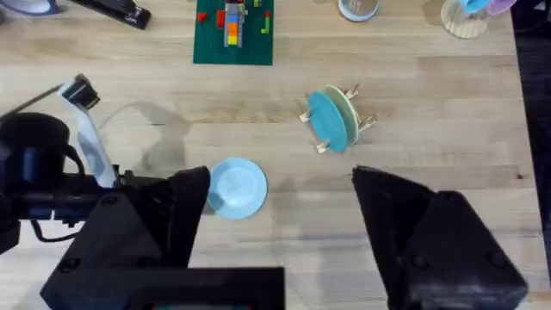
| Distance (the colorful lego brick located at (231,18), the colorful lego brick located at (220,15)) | 3.2 inches |
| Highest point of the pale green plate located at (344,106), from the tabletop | 4.6 inches |
